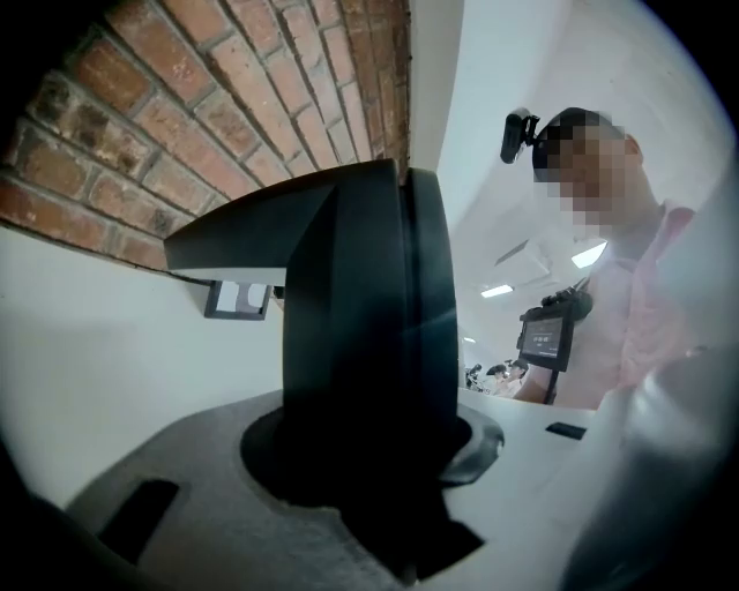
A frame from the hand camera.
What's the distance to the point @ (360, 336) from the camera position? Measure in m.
approximately 0.056 m
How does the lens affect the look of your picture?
Fisheye distortion with dark, rounded corners.
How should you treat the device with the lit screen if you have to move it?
Gently, without pressing on its screen.
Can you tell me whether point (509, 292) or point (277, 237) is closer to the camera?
point (277, 237)
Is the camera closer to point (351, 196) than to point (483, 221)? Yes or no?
yes
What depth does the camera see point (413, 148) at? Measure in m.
approximately 0.466 m
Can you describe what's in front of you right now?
A large, angular black object stands upright in the middle of my view, on a grey and white surface. Behind it are a red brick section and a white wall with a small dark frame. On the right, a person in a pink shirt with a device strapped to their head is near a camera-like device with a screen, and there are bright ceiling lights behind them.
